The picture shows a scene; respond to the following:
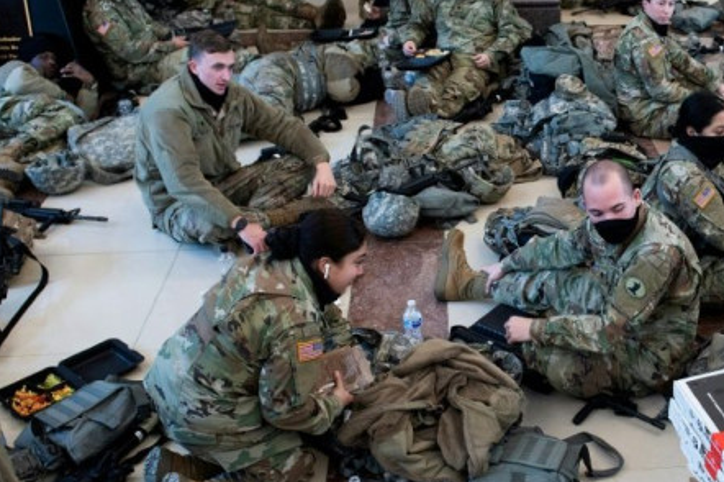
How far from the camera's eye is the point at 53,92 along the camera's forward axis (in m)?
6.29

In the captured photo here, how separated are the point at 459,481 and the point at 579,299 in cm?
94

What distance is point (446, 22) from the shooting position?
671cm

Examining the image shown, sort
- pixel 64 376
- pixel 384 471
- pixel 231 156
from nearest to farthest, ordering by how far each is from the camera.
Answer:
pixel 384 471 → pixel 64 376 → pixel 231 156

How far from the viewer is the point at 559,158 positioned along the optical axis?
544 centimetres

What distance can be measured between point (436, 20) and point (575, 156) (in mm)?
2007

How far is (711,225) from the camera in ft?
12.3

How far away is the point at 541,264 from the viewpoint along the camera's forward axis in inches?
153

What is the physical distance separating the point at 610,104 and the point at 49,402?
3.88 meters

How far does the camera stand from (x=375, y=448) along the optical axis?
3.17 meters

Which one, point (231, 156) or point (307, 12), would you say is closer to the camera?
point (231, 156)

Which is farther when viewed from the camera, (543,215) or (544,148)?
(544,148)

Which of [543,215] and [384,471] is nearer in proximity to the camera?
[384,471]

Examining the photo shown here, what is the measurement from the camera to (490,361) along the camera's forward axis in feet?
11.4

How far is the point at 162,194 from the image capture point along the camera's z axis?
4.97 m

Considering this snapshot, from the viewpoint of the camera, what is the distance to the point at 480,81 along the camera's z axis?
21.3 ft

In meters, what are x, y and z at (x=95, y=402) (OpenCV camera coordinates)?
(-0.98, 0.60, 3.56)

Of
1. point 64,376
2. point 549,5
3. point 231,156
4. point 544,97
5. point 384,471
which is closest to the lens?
point 384,471

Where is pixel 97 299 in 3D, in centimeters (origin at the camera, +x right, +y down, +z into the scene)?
(-128, 28, 465)

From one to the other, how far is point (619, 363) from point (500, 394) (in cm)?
54

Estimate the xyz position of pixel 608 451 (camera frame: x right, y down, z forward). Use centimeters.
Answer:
(89, 76, 329)

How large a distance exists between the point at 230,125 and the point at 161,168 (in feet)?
1.38

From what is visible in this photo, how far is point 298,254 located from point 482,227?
2208 millimetres
